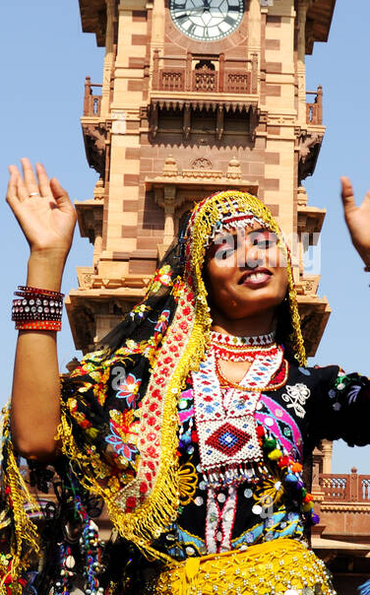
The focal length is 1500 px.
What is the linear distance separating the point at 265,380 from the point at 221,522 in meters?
0.48

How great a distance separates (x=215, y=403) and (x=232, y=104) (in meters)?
26.2

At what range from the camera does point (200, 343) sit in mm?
4626

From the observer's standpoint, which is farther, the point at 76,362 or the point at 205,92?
the point at 205,92

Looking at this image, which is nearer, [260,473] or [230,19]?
[260,473]

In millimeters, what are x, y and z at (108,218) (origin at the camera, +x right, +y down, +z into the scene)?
(-1534, -1598, 30412)

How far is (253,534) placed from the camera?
430cm

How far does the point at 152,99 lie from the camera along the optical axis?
30395 mm

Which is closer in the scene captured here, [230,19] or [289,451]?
[289,451]

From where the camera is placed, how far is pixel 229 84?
100 feet

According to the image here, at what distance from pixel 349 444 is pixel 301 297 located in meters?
24.2

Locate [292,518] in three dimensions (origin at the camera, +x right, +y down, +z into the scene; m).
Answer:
(0.31, 0.64, 4.34)

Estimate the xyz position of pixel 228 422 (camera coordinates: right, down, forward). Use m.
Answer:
(0.13, 0.37, 4.42)

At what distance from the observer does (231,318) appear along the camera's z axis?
15.4 feet

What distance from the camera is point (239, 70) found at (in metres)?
30.6

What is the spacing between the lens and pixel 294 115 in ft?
102

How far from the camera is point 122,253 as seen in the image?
30098mm

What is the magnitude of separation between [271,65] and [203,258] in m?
26.9

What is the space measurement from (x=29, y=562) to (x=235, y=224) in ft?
3.99

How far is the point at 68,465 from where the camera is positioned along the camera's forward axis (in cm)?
450

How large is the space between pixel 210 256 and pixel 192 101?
25955 millimetres
